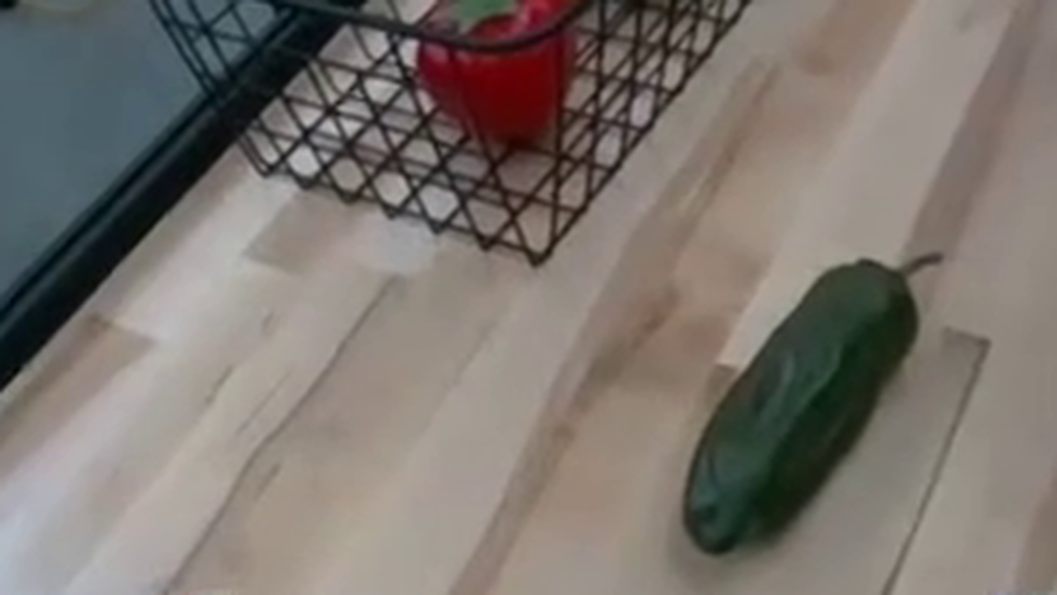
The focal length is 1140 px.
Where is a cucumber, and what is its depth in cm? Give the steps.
Location: (803, 404)
Endpoints: (754, 354), (858, 432)
Size in pixels = √((858 − 754)² + (432 − 354)²) = 130 px
Actual size ≈ 4.3 cm
Distance from the camera = focal length × actual size ÷ size in pixels = 1140 × 4.3 ÷ 130 = 37.7 cm
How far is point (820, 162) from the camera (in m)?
0.476
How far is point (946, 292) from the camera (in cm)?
42.3
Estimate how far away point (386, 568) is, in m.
0.394
